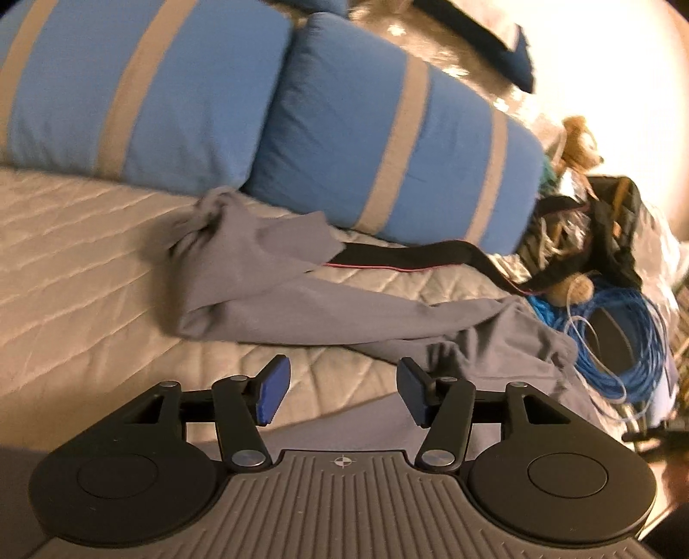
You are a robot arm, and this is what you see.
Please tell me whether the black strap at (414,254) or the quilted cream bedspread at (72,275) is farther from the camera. The black strap is further.
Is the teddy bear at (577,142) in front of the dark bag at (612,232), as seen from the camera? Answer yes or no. No
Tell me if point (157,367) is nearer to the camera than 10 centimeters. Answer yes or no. No
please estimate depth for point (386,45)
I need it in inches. 15.4 inches, roughly.
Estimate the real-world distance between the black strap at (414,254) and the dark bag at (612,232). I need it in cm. I'd say 59.7 centimeters.
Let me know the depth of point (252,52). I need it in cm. Around 32.8 centimeters.
